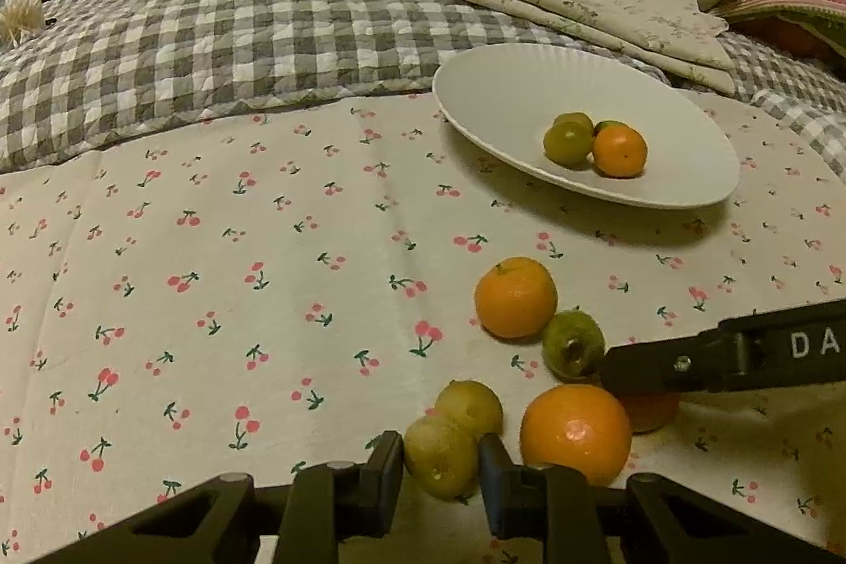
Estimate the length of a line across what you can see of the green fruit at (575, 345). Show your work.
Actual size: about 2.7 cm
Opposite edges: (541, 348), (605, 343)
Apparent size = sqrt((605 - 541)^2 + (348 - 343)^2) = 64 px
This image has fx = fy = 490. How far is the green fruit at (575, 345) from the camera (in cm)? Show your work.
Depth = focal length * actual size / apparent size = 490 * 2.7 / 64 = 20.7 cm
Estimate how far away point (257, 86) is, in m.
0.30
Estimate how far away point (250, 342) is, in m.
0.20
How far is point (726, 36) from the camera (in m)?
0.46
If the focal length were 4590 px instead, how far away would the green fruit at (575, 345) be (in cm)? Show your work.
Depth = focal length * actual size / apparent size = 4590 * 2.7 / 64 = 193.6 cm
